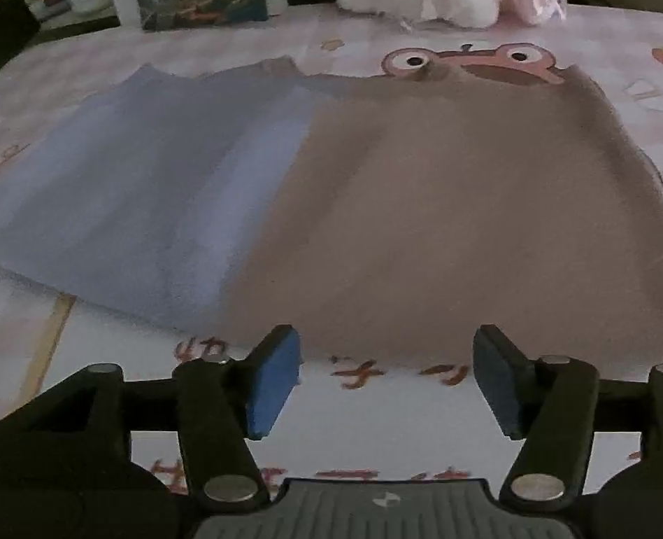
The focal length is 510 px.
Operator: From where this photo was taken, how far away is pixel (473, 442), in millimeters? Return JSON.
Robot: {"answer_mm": 197}
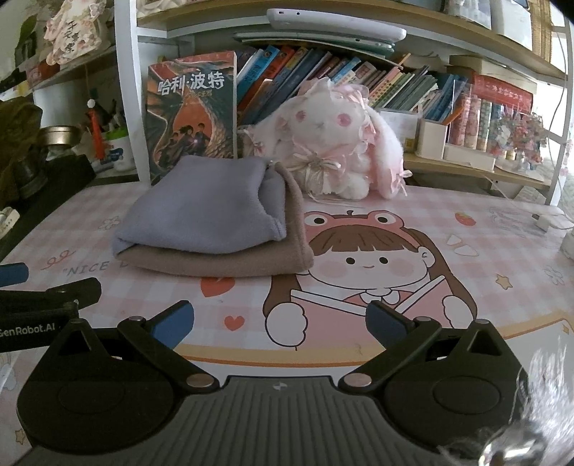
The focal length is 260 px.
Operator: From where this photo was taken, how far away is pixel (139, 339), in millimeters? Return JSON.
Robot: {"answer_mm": 70}
